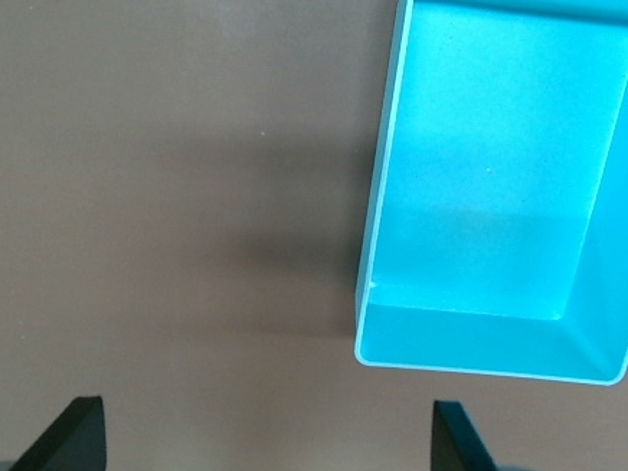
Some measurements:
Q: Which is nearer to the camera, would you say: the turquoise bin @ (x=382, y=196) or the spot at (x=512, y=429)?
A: turquoise bin @ (x=382, y=196)
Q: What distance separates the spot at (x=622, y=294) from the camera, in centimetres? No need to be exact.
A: 49
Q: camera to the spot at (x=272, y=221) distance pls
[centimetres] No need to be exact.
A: 54
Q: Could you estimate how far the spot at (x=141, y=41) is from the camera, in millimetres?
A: 485
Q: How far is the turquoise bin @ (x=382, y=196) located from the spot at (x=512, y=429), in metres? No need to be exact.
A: 0.35
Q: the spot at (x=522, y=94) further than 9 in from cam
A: yes
